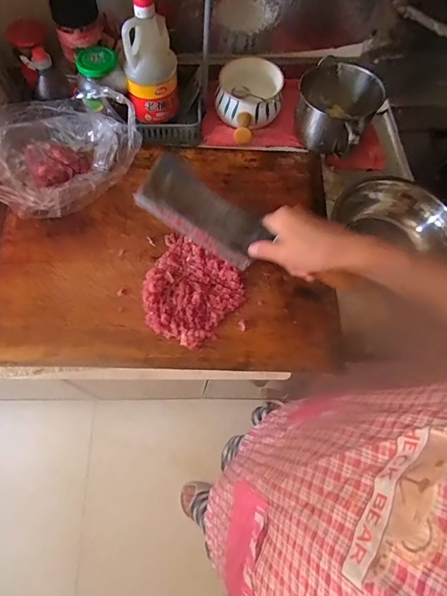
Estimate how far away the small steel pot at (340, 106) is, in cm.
65.3
